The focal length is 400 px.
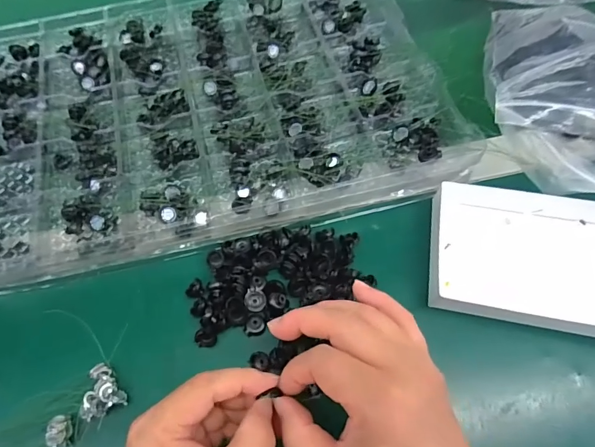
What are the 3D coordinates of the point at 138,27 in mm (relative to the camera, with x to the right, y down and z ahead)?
(-175, -212, 437)

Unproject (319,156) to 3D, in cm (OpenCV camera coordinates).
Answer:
(1.7, -5.5, 34.7)

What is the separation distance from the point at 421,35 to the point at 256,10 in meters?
0.194

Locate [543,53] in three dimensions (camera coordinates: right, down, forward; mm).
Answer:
(180, -125, 329)

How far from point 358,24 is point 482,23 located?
0.149 m

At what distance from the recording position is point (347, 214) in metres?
0.356

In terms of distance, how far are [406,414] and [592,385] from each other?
7.65 inches

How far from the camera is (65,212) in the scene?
30.9 cm

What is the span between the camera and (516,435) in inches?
10.78

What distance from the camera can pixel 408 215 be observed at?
0.351m

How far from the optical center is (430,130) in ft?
1.202

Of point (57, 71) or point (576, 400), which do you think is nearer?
point (576, 400)

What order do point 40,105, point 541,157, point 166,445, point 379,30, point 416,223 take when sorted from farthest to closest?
point 379,30, point 40,105, point 416,223, point 541,157, point 166,445

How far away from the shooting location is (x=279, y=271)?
322 millimetres

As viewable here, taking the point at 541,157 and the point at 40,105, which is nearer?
the point at 541,157

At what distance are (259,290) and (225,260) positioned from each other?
0.037 meters

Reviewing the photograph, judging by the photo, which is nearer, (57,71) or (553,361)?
(553,361)

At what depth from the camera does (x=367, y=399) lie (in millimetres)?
180

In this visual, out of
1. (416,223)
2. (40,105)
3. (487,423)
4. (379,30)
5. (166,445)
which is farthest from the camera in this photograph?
(379,30)

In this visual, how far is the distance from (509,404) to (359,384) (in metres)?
0.158

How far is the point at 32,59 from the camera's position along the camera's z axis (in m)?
0.414

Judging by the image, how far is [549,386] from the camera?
0.290 m

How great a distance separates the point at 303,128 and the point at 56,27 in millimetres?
306
